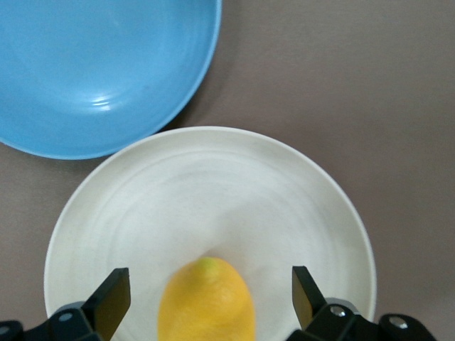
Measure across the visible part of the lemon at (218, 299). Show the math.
True size ≈ 6.2 cm
Edge pixels: (161, 299), (252, 299)
Size in pixels = 252 - 161 = 91 px
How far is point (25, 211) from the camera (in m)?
0.21
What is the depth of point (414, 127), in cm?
20.1
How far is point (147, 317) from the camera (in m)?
0.21
